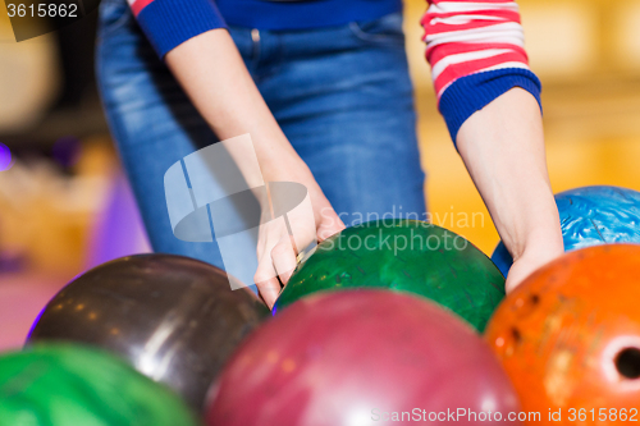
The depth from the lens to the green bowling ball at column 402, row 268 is 35 inches.
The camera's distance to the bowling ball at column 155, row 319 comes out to 32 inches.
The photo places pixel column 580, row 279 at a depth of 30 inches.
